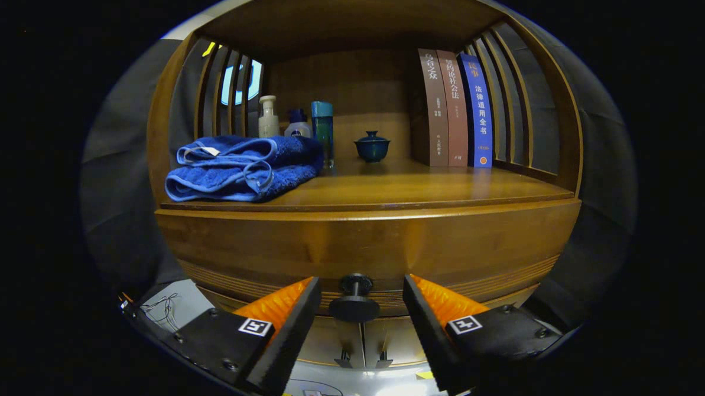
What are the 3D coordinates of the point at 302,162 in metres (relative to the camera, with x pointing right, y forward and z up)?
(-0.062, 0.232, 0.051)

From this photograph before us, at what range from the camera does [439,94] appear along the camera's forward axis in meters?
0.254

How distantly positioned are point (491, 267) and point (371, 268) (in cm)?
10.6

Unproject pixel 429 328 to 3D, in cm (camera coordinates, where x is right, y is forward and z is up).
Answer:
(3.7, 6.7, -7.3)

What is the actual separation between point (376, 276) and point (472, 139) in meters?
0.300

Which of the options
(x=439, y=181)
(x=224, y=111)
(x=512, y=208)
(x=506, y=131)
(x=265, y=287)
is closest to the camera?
(x=512, y=208)

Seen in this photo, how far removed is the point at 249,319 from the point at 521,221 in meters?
0.198

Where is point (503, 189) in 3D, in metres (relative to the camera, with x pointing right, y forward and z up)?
(0.149, 0.149, 0.010)

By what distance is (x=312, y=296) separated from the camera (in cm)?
11.1

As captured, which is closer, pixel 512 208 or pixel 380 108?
pixel 512 208

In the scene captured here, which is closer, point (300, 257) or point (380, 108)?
point (300, 257)

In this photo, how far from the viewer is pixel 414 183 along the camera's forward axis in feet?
0.610

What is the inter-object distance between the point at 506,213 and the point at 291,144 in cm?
21.4

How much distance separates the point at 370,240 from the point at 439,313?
70 mm

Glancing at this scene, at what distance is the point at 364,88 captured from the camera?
0.399m

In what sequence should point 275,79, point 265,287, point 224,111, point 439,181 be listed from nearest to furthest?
point 265,287
point 439,181
point 224,111
point 275,79

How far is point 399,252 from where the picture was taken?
126 mm

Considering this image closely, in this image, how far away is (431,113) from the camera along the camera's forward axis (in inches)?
10.64

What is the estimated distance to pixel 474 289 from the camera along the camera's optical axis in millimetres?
131

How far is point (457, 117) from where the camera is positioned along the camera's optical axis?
0.264m

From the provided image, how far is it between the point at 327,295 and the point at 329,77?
50.8 cm

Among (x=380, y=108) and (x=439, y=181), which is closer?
(x=439, y=181)

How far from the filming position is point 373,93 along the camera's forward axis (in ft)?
1.319
